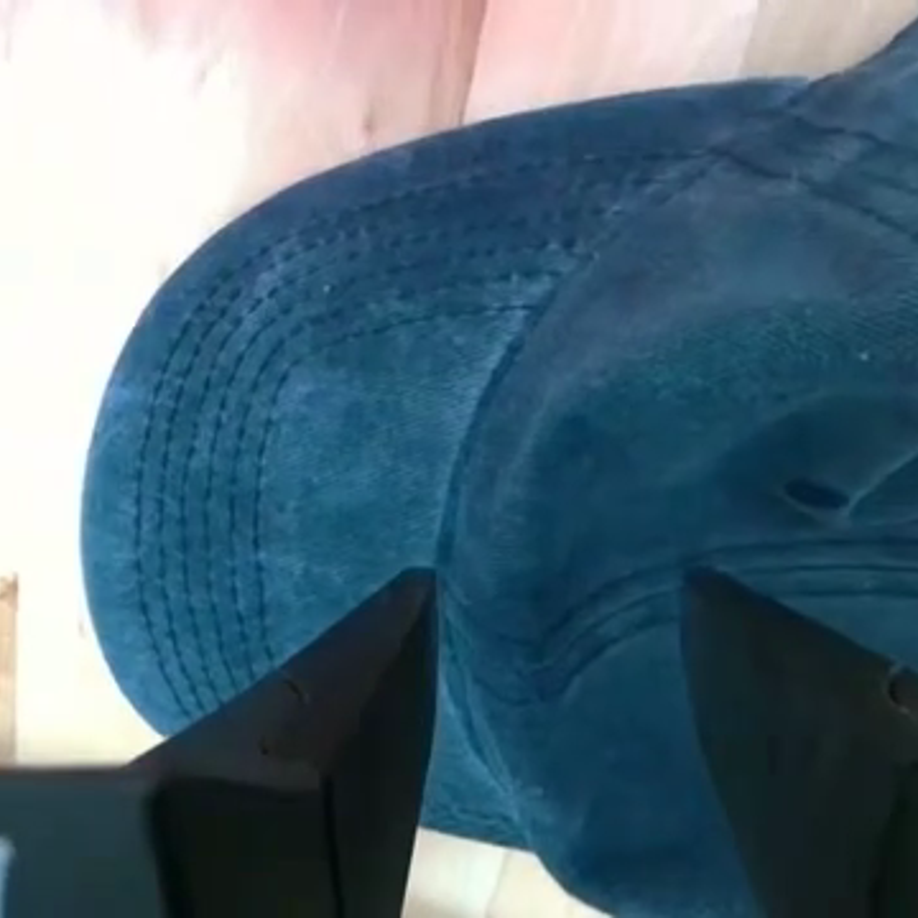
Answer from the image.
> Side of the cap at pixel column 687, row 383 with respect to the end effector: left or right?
right
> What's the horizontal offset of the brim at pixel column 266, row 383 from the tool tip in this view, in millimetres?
49 to the left
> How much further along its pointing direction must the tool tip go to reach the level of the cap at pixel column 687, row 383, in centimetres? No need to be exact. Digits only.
2
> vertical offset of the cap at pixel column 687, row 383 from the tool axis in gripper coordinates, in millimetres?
26 up
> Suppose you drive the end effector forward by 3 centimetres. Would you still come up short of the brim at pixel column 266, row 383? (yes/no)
Yes
